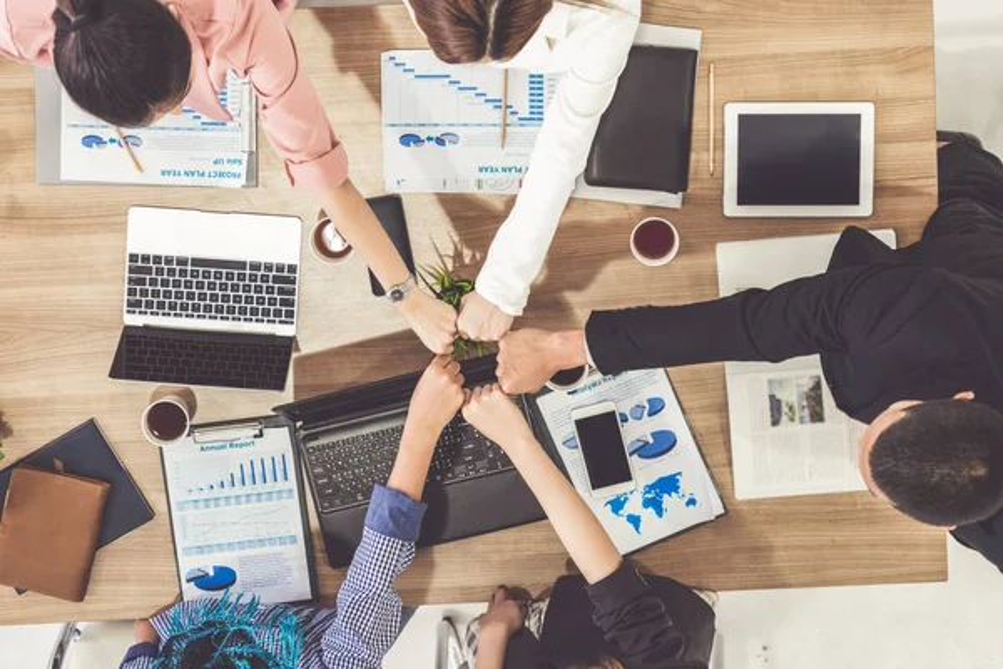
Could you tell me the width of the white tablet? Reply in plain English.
Approximately 0.6 feet.
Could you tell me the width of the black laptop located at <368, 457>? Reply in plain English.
Approximately 1.1 feet.
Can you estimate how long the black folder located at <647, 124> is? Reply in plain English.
around 0.8 feet
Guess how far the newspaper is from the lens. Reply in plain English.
It's 6.0 feet away.
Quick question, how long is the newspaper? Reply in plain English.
That's around 1.3 feet.
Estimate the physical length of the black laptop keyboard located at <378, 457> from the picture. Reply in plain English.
Maybe 1.0 feet.
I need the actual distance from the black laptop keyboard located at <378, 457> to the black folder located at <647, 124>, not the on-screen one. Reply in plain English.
About 2.2 feet, straight-line.
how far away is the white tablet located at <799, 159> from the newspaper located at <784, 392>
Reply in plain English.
About 1.2 feet apart.
